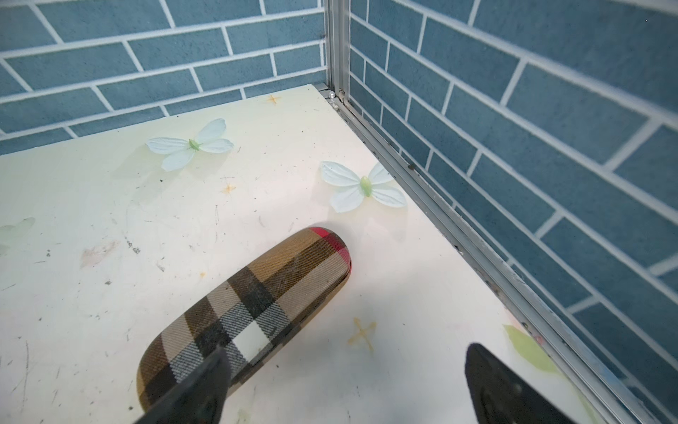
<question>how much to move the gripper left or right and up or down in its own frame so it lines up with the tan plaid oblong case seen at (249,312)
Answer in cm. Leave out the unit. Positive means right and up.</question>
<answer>(-6.3, -3.8)</answer>
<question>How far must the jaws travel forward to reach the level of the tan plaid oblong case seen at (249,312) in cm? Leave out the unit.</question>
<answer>5.5</answer>
